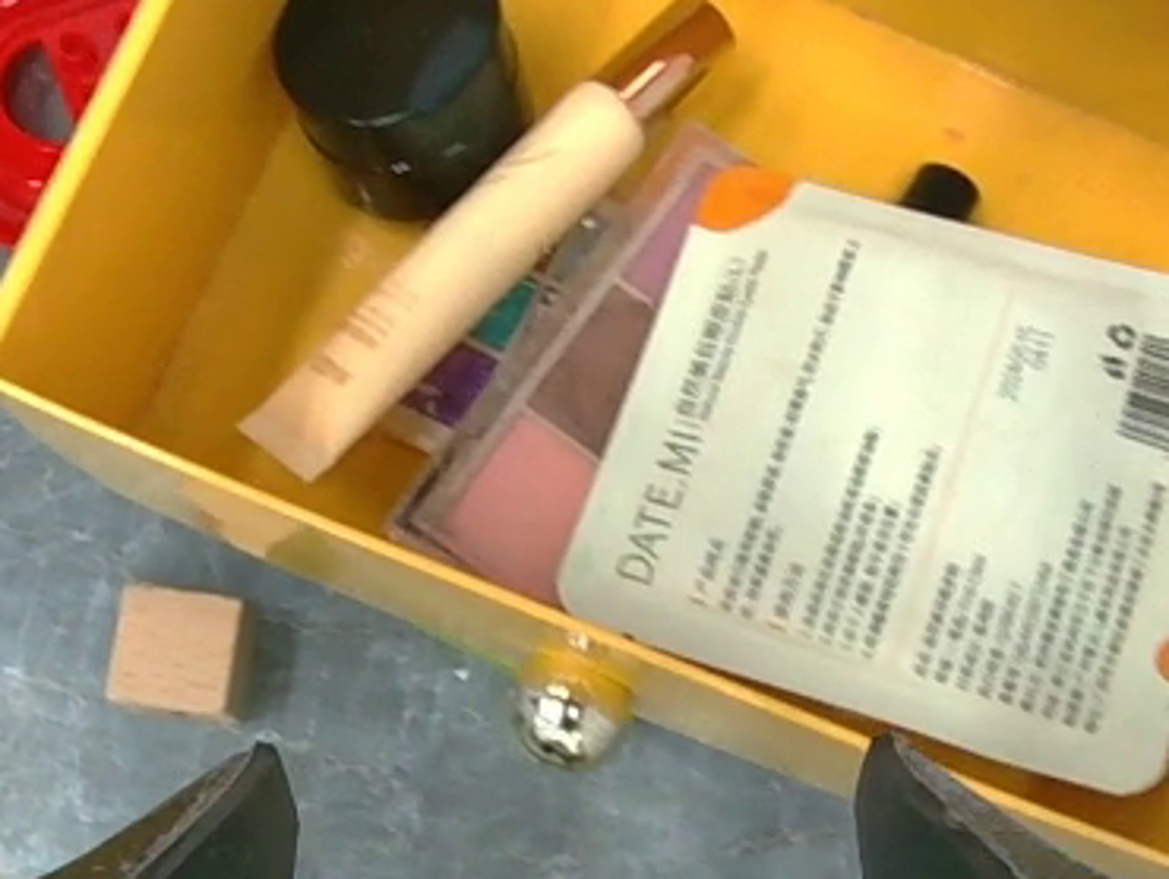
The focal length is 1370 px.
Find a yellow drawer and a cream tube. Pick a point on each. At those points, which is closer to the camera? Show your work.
Yellow drawer: at (1167, 147), depth ≈ 30.7 cm
Cream tube: at (570, 159), depth ≈ 26.5 cm
Compare the depths: 26.5 < 30.7
Closer: cream tube
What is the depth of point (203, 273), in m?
0.279
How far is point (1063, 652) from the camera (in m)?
0.244
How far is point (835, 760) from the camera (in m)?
0.237
